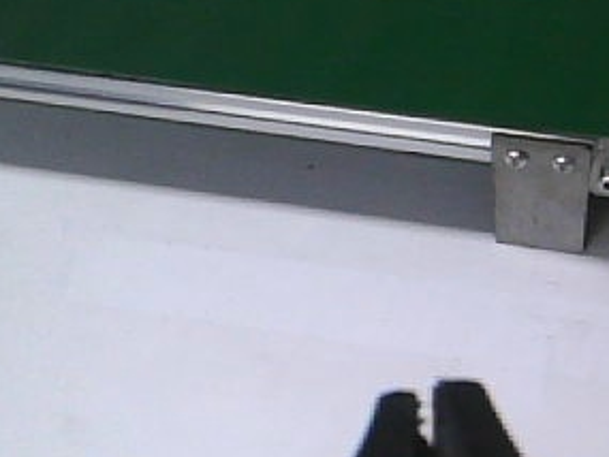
the depth at pixel column 125, row 212? (Unit: inches) A rough figure will do. Answer in a sentence.
Answer:
Along the camera's viewing axis, pixel column 125, row 212 is 17 inches out.
How far does pixel column 127, row 364 lie from the point of view of this shot? (Unit: inches) A rough figure will do. Answer in a sentence.
Answer:
The z-distance from the camera to pixel column 127, row 364 is 16 inches.
Distance of pixel column 146, row 353 from the lens? (Unit: inches) A rough figure will do. Answer in a sentence.
Answer:
Measured from the camera, pixel column 146, row 353 is 16 inches away.
Between pixel column 127, row 364 and pixel column 560, row 201, how far is it? (Unit: inches) A rough figure will do. Answer in a sentence.
Answer:
In the real scene, pixel column 560, row 201 and pixel column 127, row 364 are separated by 7 inches, point to point.
quick q: pixel column 560, row 201 under 10 inches from the cam?
Answer:
nope
